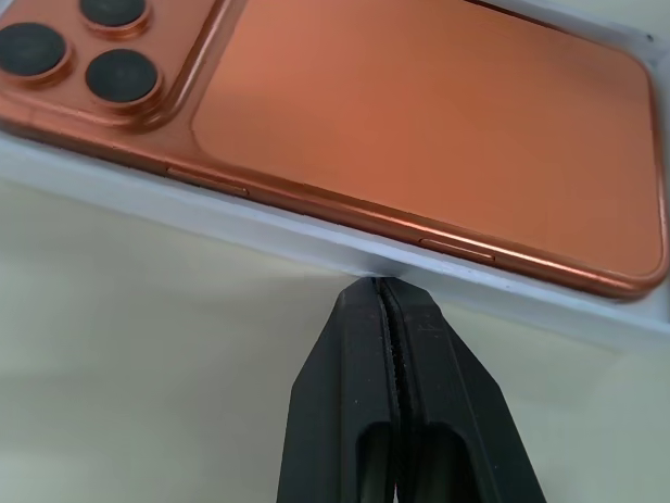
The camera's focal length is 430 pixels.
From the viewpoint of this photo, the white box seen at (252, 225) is 8.9 cm away.
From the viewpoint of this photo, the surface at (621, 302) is 9.3 cm away.
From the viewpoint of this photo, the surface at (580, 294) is 9.1 cm away.
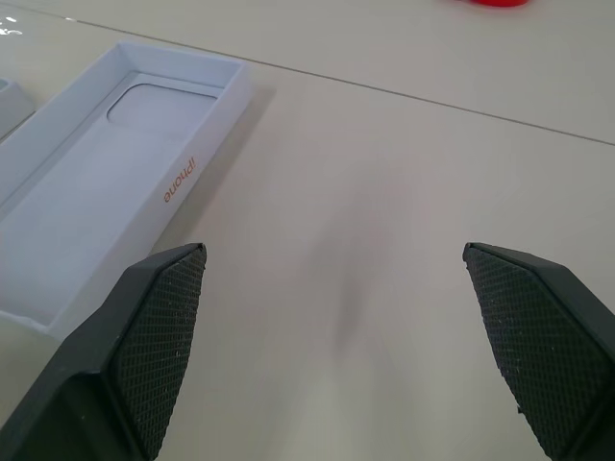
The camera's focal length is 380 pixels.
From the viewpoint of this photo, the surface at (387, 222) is 19.5 cm away.
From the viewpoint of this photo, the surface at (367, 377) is 15.3 cm away.
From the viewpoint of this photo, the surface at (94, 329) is 6.1 cm away.
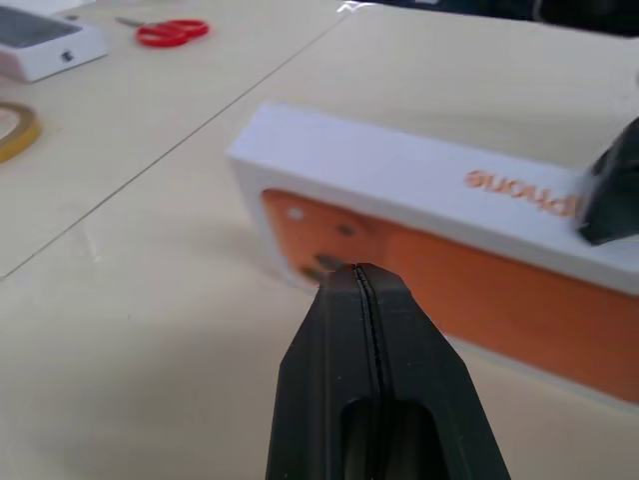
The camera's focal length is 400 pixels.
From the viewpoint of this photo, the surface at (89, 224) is 24.3 cm away.
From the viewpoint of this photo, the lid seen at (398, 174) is 11.9 cm away.
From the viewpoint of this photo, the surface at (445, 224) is 11.3 cm away.
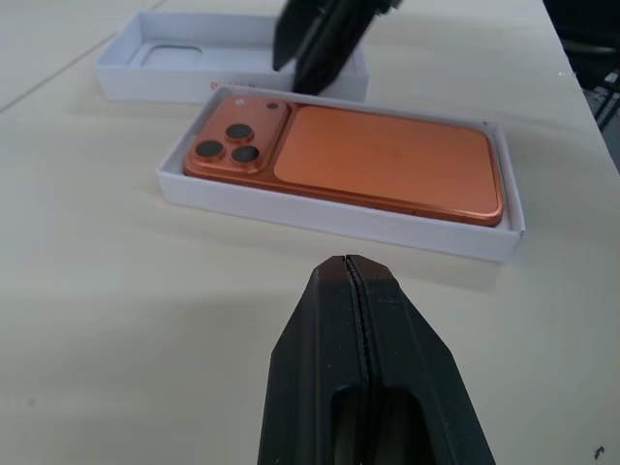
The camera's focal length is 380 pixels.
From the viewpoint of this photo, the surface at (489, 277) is 17.7 cm away.
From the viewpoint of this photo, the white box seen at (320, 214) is 18.5 cm away.
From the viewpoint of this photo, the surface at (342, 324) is 6.6 cm away.
